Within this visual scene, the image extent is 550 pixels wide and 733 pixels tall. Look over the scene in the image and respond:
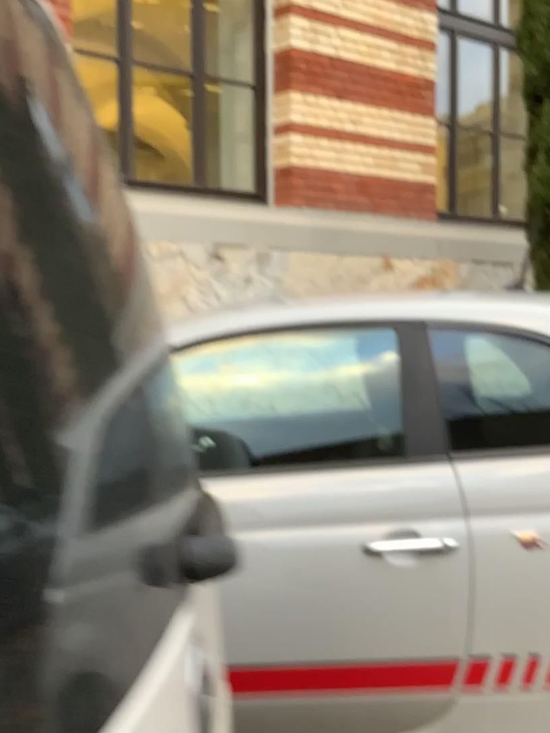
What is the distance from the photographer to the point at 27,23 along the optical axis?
857 mm

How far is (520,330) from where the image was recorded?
2.94 meters

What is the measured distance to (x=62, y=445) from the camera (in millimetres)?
696

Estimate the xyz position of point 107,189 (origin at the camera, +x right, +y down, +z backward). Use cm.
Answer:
(-16, -17, -104)

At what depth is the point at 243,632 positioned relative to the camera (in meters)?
2.75

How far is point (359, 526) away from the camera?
2755 mm

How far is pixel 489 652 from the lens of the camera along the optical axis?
9.03 feet

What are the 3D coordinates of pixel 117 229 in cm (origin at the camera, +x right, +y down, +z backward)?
(-14, -13, -99)

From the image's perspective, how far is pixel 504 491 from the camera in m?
2.77

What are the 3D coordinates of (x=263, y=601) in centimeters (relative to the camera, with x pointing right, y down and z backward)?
(-3, 59, -272)

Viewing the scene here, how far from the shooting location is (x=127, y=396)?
2.92 ft

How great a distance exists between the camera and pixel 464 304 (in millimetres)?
2916

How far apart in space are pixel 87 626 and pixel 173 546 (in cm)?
21
